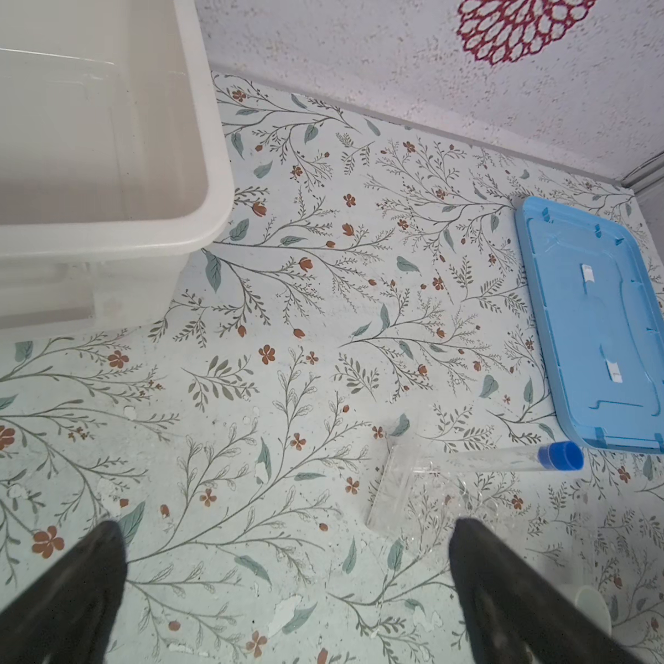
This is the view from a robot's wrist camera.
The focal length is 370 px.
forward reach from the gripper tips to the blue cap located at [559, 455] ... 9.9 cm
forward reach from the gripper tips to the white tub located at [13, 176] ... 28.9 cm
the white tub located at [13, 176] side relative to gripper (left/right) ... left
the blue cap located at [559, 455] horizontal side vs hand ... right
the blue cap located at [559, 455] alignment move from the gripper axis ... right by 15.7 cm; down by 7.1 cm
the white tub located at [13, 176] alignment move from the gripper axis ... left by 24.1 cm; up by 5.3 cm
